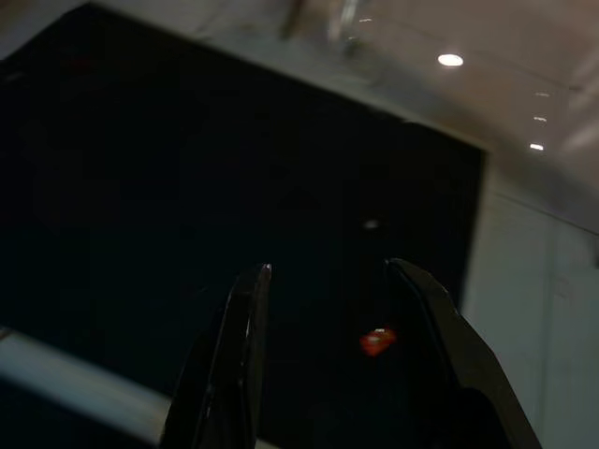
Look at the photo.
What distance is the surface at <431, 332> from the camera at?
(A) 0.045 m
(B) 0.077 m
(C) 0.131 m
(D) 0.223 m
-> B
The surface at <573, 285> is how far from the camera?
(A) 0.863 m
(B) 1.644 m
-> A
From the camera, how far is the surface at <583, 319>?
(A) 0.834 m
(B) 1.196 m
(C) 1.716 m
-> A
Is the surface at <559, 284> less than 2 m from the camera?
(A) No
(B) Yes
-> B
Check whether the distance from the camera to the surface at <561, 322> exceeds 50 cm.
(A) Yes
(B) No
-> A
